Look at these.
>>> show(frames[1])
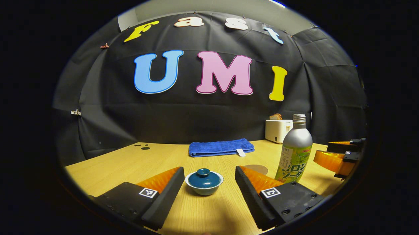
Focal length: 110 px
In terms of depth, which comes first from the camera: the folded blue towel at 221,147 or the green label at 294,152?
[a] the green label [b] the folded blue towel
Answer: [a] the green label
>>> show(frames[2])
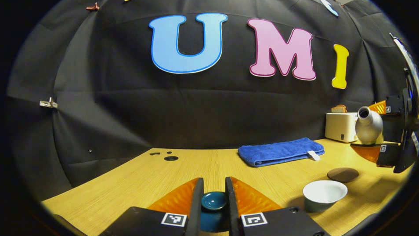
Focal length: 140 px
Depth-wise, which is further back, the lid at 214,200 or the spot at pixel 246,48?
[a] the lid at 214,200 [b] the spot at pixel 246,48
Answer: [b] the spot at pixel 246,48
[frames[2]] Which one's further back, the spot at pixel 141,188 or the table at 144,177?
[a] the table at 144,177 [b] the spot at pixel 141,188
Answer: [a] the table at 144,177
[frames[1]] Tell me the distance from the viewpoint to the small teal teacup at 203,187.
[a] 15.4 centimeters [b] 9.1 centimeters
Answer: [a] 15.4 centimeters
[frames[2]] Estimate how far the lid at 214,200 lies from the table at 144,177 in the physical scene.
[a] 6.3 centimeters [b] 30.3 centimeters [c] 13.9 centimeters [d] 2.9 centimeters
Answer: [b] 30.3 centimeters
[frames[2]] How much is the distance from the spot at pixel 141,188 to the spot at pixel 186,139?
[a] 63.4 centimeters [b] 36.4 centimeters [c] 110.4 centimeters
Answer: [b] 36.4 centimeters
